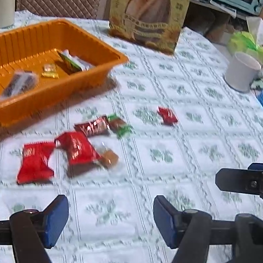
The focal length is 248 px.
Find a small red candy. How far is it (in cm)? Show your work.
Pixel: (167, 115)
Endpoints: (162, 107), (173, 125)
Apparent span = √((173 − 162)² + (125 − 107)²) = 21 px
Physical span ≈ 3.8 cm
Distance from the camera = focal length × physical span / apparent span = 248 × 3.8 / 21 = 44.9 cm
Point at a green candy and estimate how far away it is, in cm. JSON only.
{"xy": [120, 126], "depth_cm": 38.5}
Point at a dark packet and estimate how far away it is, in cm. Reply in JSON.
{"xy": [19, 84], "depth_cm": 38.7}
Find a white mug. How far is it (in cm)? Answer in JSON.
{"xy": [243, 71], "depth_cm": 53.8}
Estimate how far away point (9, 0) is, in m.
0.527
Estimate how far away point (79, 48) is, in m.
0.493
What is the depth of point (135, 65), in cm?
54.8
